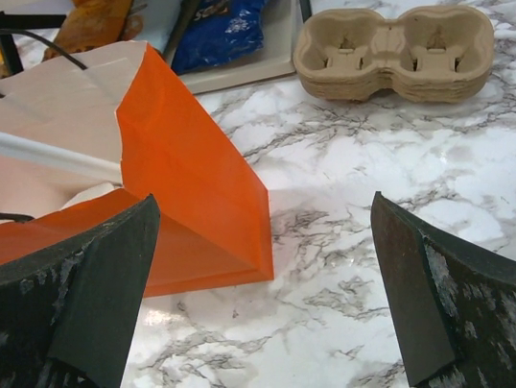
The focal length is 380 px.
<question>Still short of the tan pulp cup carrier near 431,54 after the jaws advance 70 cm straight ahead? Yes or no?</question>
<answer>No.</answer>
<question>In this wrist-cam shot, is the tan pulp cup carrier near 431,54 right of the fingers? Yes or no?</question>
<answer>Yes.</answer>
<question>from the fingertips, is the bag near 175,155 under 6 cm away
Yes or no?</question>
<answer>No.</answer>
